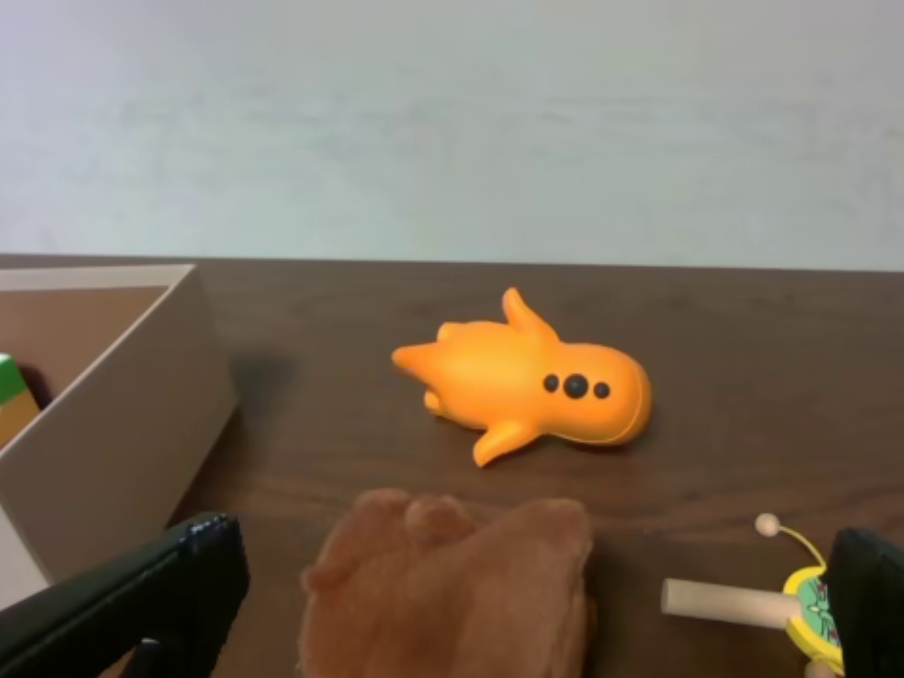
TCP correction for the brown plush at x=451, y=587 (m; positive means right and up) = [-0.027, -0.090]
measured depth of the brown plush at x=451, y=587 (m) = 0.208
